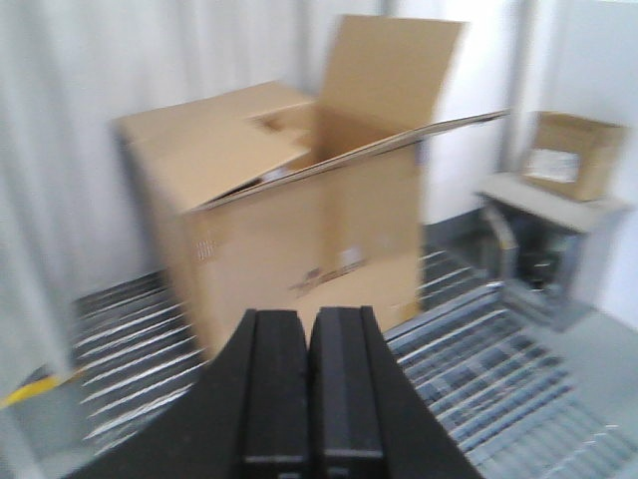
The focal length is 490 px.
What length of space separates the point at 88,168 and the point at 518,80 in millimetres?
1314

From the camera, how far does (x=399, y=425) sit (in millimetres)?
72

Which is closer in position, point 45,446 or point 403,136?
point 403,136

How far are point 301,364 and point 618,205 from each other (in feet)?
4.584

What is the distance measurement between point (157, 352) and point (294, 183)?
22.03 inches

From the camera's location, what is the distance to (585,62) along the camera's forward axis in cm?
134.7

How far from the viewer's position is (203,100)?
50.67 inches

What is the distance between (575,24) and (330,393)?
5.131 ft

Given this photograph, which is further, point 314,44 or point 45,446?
point 314,44

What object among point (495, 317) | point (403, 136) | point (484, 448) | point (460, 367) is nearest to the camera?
point (403, 136)

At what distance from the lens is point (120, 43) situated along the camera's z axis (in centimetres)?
121.9

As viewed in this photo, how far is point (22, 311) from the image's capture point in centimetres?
123.3

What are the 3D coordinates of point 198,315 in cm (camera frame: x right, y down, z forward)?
(-19.8, 17.8, 89.3)

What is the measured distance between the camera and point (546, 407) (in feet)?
3.510

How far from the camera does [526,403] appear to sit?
3.414 feet

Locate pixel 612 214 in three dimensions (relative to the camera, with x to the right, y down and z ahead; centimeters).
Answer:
(75.1, -0.9, 122.4)

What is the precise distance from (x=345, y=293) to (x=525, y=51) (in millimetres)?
1038

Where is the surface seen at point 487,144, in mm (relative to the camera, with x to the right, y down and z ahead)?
(604, -246, 1661)

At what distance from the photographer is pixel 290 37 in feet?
4.577

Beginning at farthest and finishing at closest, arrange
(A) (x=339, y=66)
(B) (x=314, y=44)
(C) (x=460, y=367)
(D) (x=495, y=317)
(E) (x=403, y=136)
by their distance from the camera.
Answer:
1. (B) (x=314, y=44)
2. (A) (x=339, y=66)
3. (D) (x=495, y=317)
4. (C) (x=460, y=367)
5. (E) (x=403, y=136)

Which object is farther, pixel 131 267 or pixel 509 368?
pixel 131 267

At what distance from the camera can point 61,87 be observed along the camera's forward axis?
1.201 meters

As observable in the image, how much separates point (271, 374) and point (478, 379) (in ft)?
3.628
